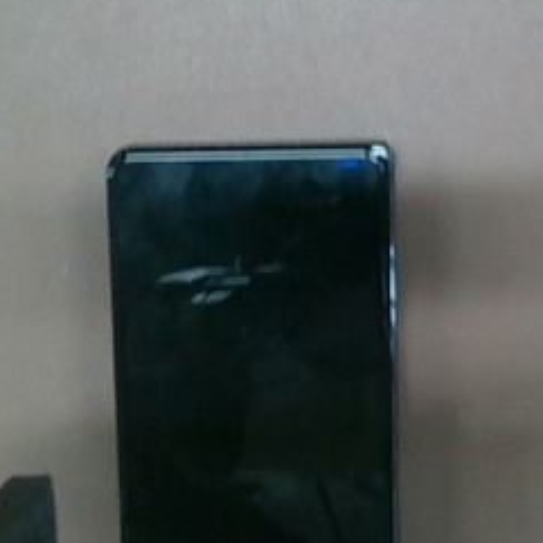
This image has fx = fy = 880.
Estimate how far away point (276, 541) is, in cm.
20.5
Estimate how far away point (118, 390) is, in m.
0.20
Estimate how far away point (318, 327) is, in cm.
20.1
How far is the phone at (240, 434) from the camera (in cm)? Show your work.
Real size: about 6.5 cm
Edge pixels: (117, 437), (395, 432)
Apparent size = sqrt((395 - 117)^2 + (437 - 432)^2) = 278 px
Depth = focal length * real size / apparent size = 880 * 6.5 / 278 = 20.6 cm
